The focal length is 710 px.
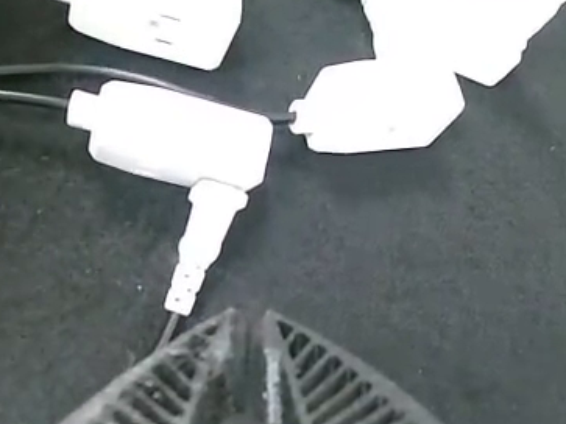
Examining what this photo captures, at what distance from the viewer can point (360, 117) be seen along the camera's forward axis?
0.216m

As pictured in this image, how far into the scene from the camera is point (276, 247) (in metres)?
0.221

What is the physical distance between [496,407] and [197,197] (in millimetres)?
123

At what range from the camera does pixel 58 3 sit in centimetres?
21.7

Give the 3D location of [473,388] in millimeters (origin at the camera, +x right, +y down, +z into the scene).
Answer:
(63, 58, 232)

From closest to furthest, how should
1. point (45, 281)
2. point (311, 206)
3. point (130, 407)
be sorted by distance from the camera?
point (130, 407) < point (45, 281) < point (311, 206)

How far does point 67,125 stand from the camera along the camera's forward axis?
208 mm

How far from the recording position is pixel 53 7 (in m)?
0.216

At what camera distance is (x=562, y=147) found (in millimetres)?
273

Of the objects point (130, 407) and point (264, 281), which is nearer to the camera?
point (130, 407)

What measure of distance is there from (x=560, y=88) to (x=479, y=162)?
0.055m

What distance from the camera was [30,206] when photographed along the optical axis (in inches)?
7.83

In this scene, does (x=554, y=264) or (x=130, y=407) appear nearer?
(x=130, y=407)

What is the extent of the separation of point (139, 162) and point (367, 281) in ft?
0.276

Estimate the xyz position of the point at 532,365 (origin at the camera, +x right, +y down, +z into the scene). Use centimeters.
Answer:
(8.6, 5.3, 24.3)

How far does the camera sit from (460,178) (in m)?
0.252

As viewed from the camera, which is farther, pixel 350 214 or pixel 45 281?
pixel 350 214

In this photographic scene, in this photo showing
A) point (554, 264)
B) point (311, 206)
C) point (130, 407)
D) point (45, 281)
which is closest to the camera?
point (130, 407)

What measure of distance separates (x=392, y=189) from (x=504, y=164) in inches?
1.96

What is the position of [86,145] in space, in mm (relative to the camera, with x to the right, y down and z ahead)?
(-57, -19, 209)

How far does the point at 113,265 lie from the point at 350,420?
116 millimetres

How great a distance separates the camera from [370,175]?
24.0 centimetres
